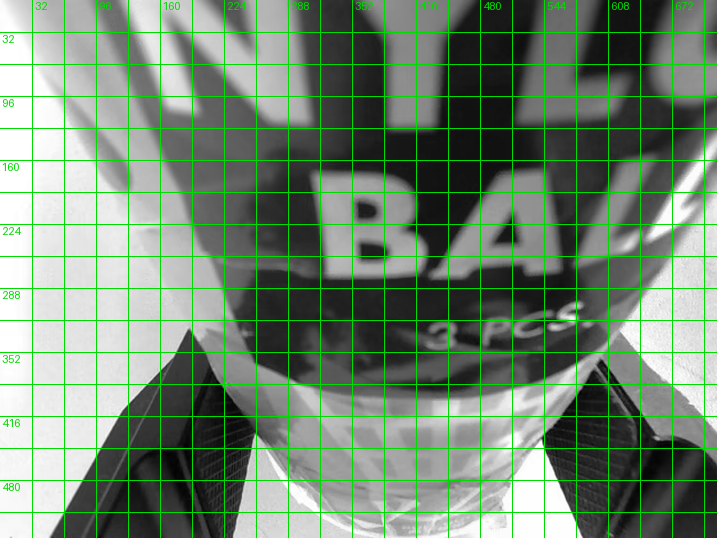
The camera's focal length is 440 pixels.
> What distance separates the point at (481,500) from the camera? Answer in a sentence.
Seen from the camera, the point at (481,500) lies at a depth of 7.6cm.
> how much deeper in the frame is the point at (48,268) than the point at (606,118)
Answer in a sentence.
The additional distance from the camera to the point at (48,268), beyond the point at (606,118), is 9.6cm.
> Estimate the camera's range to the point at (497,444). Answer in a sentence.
Measured from the camera, the point at (497,444) is 6.1cm away.
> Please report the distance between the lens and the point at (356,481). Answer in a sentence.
Judging by eye, the point at (356,481) is 6.5cm from the camera.
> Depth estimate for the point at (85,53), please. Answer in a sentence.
Along the camera's viewing axis, the point at (85,53) is 3.8cm out.
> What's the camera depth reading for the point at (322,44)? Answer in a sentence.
From where the picture was taken, the point at (322,44) is about 3.4cm away.
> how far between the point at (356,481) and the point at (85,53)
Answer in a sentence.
Measured in 3D, the distance from the point at (356,481) to the point at (85,53) is 6.2cm.
